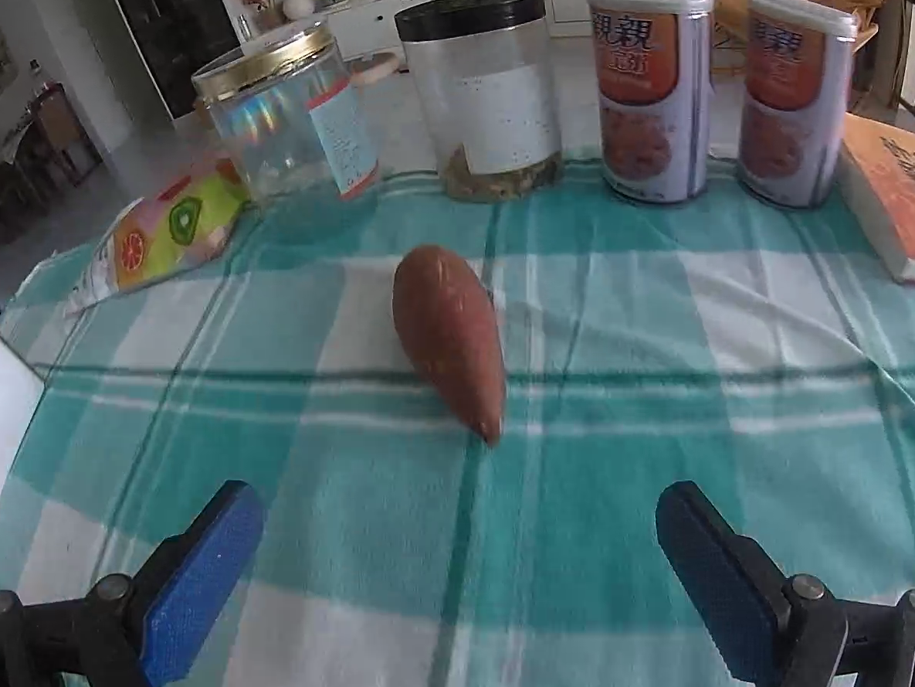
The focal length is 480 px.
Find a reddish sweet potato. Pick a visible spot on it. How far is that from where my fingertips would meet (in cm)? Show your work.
Where the fingertips would meet: at (461, 480), depth ≈ 12.9 cm
Reddish sweet potato: at (443, 310), depth ≈ 17.4 cm
Forward = object depth − fingertip depth = 17.4 − 12.9 = 4.5 cm
Right of the fingertips ≈ -0.6 cm
Down from the fingertips ≈ -5.1 cm
Total distance = √(forward² + right² + down²) = √(4.5² + (-0.6)² + (-5.1)²) = 6.8 cm
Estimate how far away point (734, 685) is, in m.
0.097
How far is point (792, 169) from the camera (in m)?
0.199
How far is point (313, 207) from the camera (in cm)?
27.8
